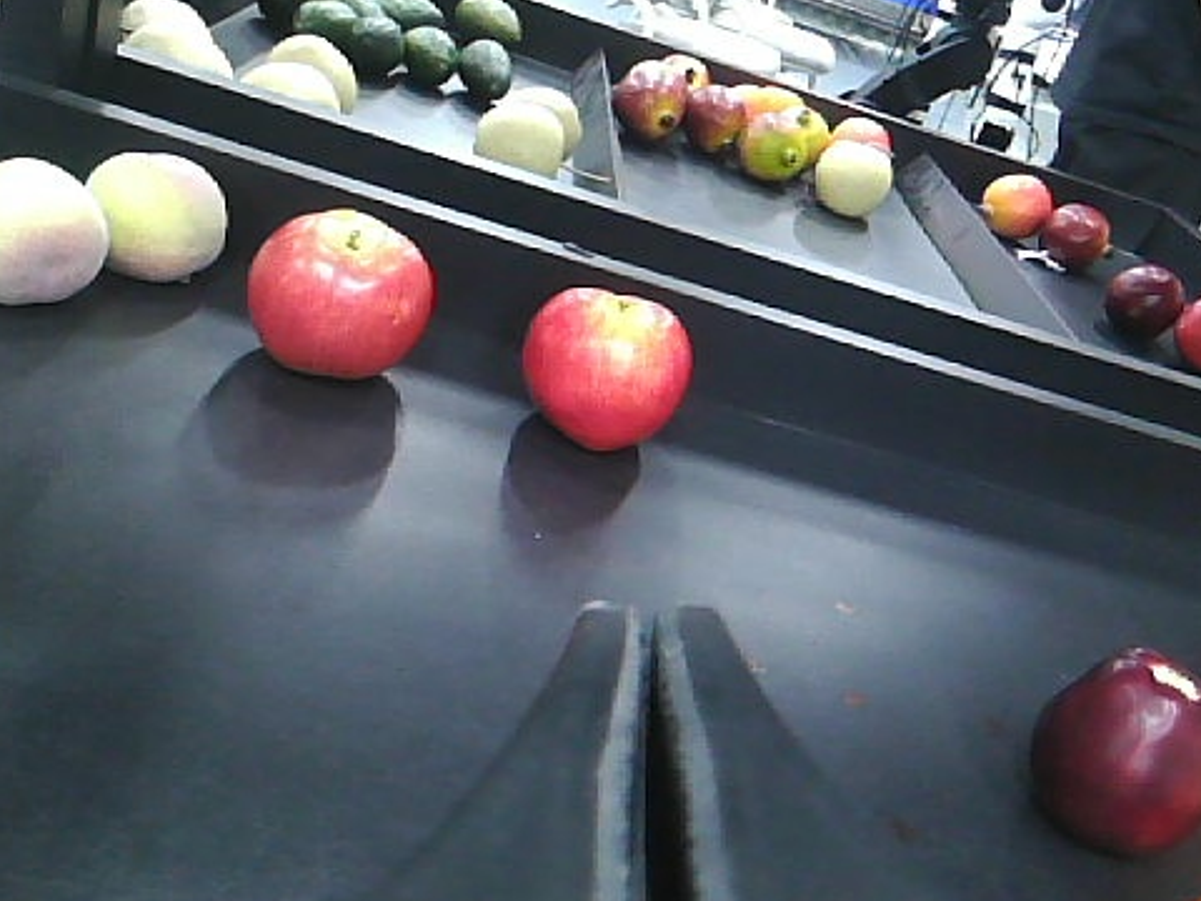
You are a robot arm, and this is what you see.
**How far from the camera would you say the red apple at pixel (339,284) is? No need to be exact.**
0.66 m

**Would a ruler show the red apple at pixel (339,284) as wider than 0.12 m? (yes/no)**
No

